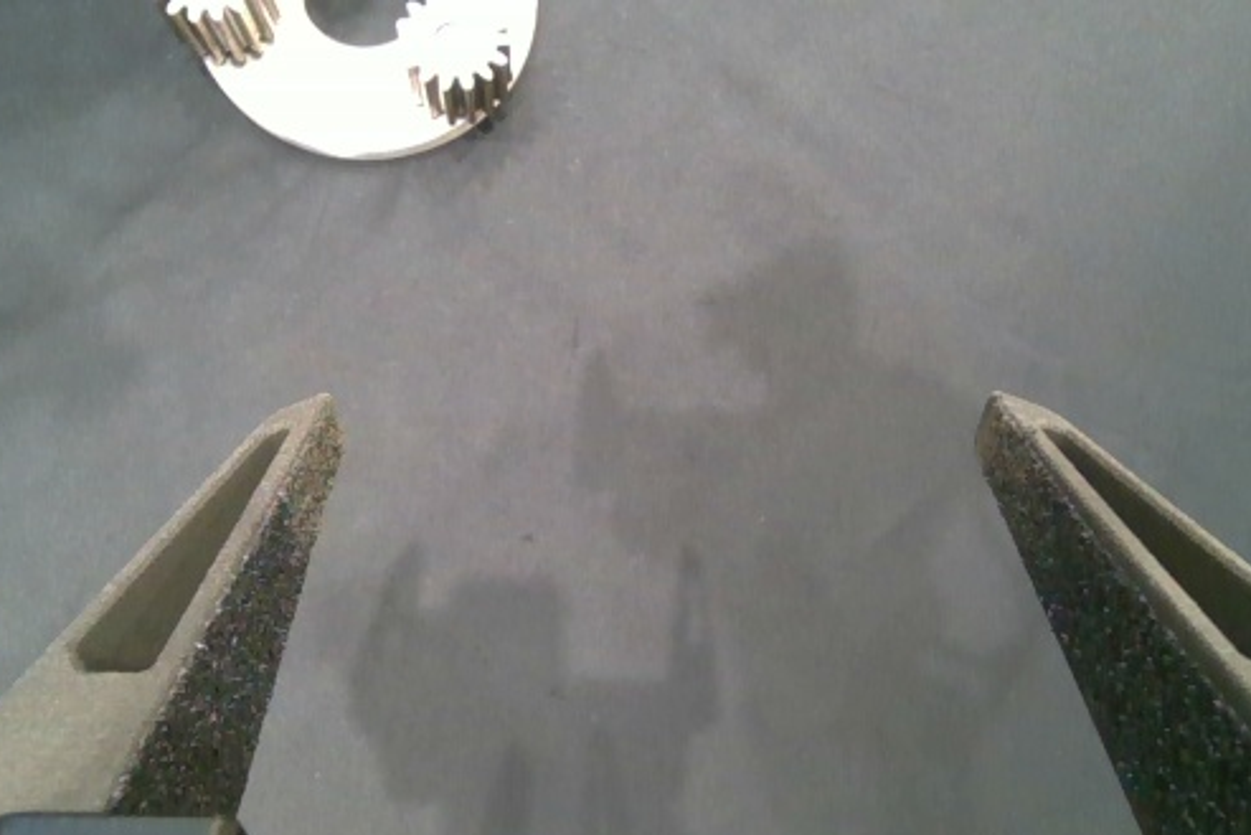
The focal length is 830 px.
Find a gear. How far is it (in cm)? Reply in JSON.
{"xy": [460, 72], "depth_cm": 30.1}
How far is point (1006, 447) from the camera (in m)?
0.117
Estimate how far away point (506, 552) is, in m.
0.312
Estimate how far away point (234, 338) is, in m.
0.315
